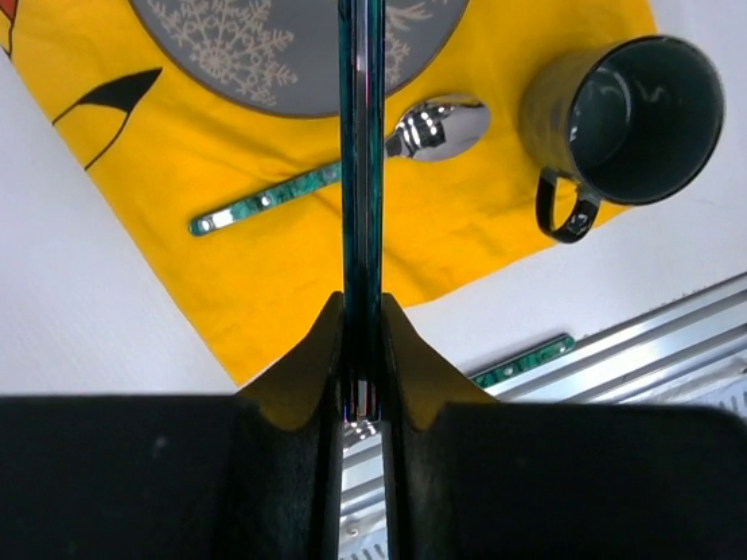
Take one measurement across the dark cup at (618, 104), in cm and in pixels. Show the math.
Real size ~ 8.9 cm
Edge pixels: (606, 46), (640, 205)
Size in the image = sqrt((640 - 606)**2 + (205 - 46)**2) = 163 px
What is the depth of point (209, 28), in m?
0.316
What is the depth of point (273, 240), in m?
0.364
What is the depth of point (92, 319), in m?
0.374
